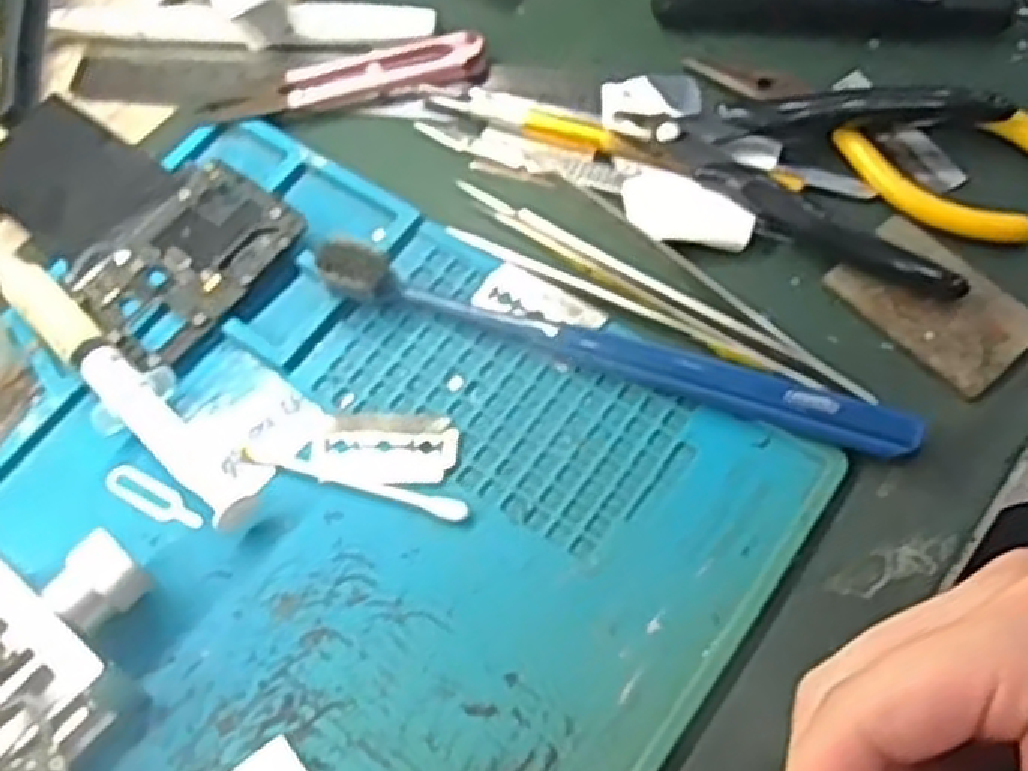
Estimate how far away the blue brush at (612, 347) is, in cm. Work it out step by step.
Edges: (313, 258), (919, 448)
Physical size across the view ≈ 18.9 cm
Apparent size = √((919 - 313)² + (448 - 258)²) = 635 px
Focal length ≈ 1150 px
Distance from the camera = focal length · physical size / apparent size = 1150 · 18.9 / 635 = 34.2 cm
